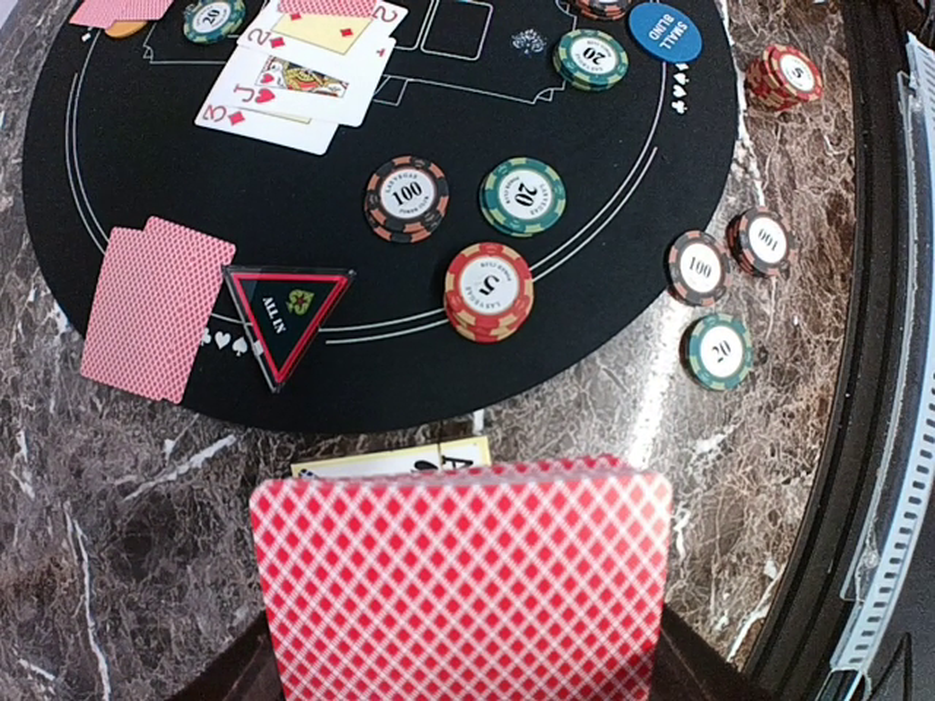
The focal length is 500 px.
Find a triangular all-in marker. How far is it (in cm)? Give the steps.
Location: (284, 305)
Edge pixels: (285, 382), (289, 268)
Apparent size = sqrt((289 - 285)^2 + (382 - 268)^2) = 114 px
True size ≈ 5.5 cm
Depth = focal length * true size / apparent size = 500 * 5.5 / 114 = 24.1 cm
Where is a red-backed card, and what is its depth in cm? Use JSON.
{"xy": [501, 583], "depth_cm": 6.7}
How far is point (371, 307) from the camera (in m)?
0.237
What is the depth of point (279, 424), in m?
0.234
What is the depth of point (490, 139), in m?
0.243
